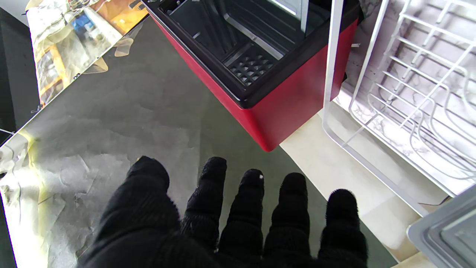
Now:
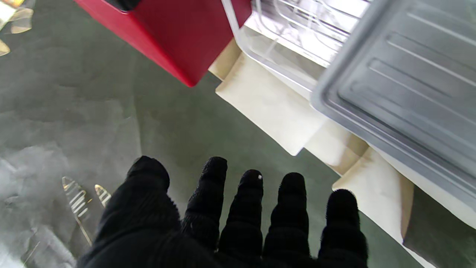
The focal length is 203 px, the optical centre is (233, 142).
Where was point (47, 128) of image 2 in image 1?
[122, 141]
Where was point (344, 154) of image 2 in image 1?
[405, 239]
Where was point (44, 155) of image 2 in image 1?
[115, 164]
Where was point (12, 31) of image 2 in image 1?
[115, 54]
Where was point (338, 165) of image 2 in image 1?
[396, 249]
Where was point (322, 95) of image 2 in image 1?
[425, 230]
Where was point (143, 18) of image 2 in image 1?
[256, 111]
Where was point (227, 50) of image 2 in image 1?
hidden
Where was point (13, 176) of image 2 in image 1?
[86, 175]
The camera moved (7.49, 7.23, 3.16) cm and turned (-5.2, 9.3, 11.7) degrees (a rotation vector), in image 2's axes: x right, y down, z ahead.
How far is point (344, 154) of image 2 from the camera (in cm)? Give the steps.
In image 1: (405, 239)
Lens distortion: small
With the camera's turn undone = (405, 239) rotated by (5.2, -9.3, -11.7) degrees = (363, 180)
Shift in y = 180 - 154 = 26 px
Pixels from centre = 180 - 142 = 38 px
Depth = (focal length · move down - pixels from centre · move ahead) / shift = (203 · 7.23 - 38 · 3.16) / 26 = (1467.69 - 120.08) / 26 = 1347.61 / 26 = 51.8 cm
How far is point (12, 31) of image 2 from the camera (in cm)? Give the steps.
In image 1: (115, 54)
Lens distortion: too large to triangulate
Estimated depth ≈ 72.5 cm
